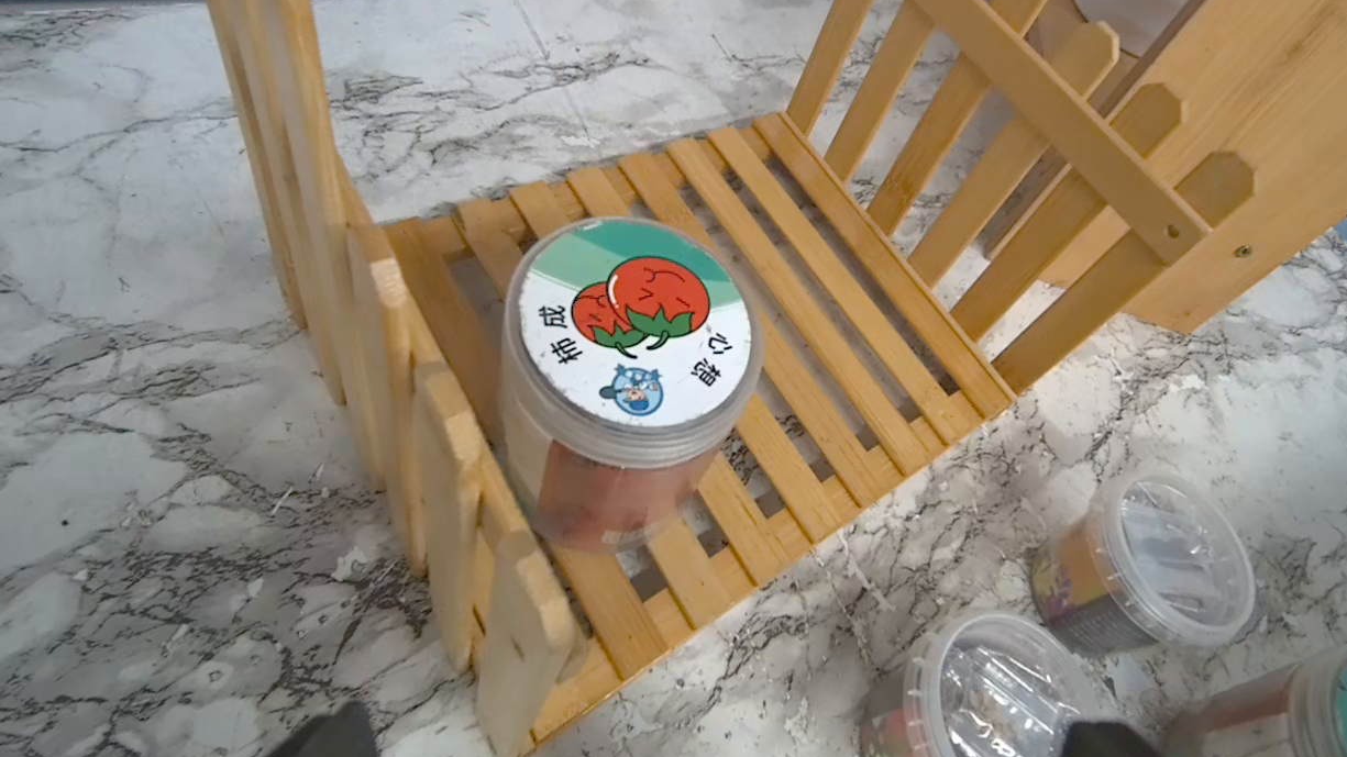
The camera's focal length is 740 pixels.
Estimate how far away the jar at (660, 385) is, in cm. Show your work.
Real span ≈ 7.6 cm
Opposite edges: (501, 382), (754, 388)
Span in the image = sqrt((754 - 501)^2 + (388 - 382)^2) = 253 px
Distance = focal length * real span / span in the image = 740 * 7.6 / 253 = 22.2 cm
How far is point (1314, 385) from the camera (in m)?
0.500
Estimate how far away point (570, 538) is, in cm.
26.8
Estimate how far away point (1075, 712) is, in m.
0.257
